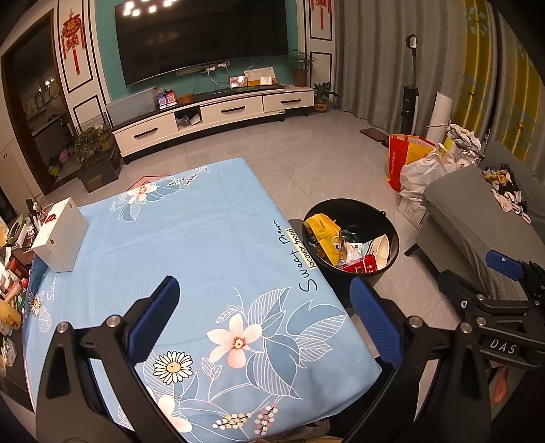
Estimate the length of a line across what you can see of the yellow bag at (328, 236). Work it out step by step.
True size ≈ 5.2 cm
Edge pixels: (319, 243), (340, 228)
Size in pixels = √((340 − 319)² + (243 − 228)²) = 26 px
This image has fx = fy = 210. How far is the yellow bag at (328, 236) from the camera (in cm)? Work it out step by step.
Depth = focal length × true size ÷ size in pixels = 210 × 5.2 ÷ 26 = 42.0 cm
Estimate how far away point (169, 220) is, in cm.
49.0
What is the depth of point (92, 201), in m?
1.350
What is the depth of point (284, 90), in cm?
182.6
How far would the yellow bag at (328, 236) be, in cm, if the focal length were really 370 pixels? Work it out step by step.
Depth = focal length × true size ÷ size in pixels = 370 × 5.2 ÷ 26 = 74.0 cm
